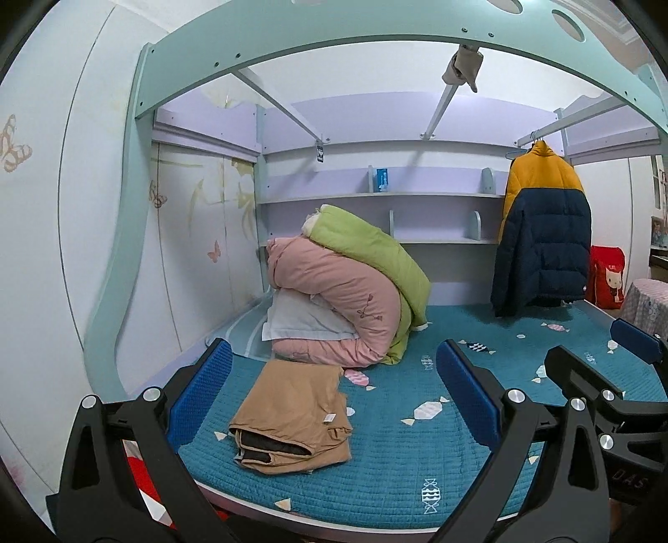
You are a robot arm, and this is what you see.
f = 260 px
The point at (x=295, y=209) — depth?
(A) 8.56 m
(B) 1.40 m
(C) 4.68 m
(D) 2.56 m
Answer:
(B)
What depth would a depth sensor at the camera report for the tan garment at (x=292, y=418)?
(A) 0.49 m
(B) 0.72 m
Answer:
(A)
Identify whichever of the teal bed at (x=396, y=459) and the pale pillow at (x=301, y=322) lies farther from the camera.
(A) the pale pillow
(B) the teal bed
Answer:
(A)
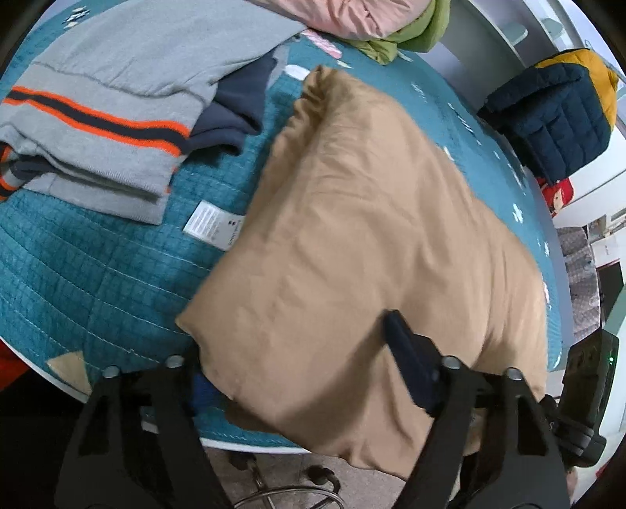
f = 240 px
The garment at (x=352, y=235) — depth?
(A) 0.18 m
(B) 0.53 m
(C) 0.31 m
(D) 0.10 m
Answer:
(D)
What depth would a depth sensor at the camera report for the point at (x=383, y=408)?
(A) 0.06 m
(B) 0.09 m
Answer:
(B)
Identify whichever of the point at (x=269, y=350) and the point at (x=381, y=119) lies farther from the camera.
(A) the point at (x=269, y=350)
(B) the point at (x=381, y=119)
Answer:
(B)
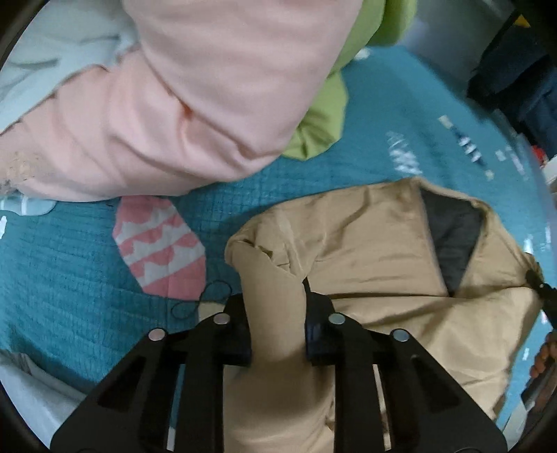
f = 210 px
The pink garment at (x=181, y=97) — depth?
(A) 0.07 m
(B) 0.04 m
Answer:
(A)
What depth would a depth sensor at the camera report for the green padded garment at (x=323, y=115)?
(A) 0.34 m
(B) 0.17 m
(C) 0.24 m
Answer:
(B)
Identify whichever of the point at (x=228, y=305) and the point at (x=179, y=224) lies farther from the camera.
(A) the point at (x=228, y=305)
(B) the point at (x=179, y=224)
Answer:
(B)
